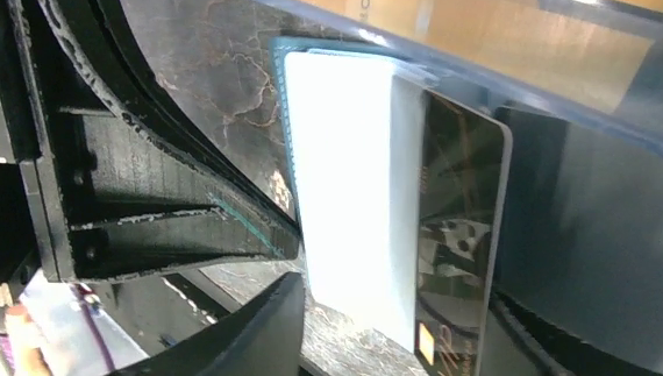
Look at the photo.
Question: closer one? the spot at pixel x=503, y=141 / the whitish card at x=346, y=193
Answer: The spot at pixel x=503, y=141.

Question: the spot at pixel x=507, y=330 further from lens than the black credit card at x=464, y=250
(yes/no)
Answer: No.

Question: Checking: how far is the spot at pixel x=567, y=340 from my camera right now?
Answer: About 0.085 m.

Question: How far is the black credit card at x=464, y=250 located from the whitish card at x=346, y=193?
Answer: About 0.055 m.

Question: I need to know which is nearer the camera, the spot at pixel x=249, y=189 or the spot at pixel x=483, y=339.
Answer: The spot at pixel x=483, y=339.

Question: quick q: the spot at pixel x=2, y=96 under 0.2 m from the cam? (yes/no)
Answer: Yes.

Question: Give the depth of the spot at pixel x=285, y=130 relative to the camera.
Answer: About 0.191 m.

Question: If you measured straight from the spot at pixel x=567, y=340 to the spot at pixel x=285, y=130 with a ruler, what would you get?
Answer: About 0.131 m.

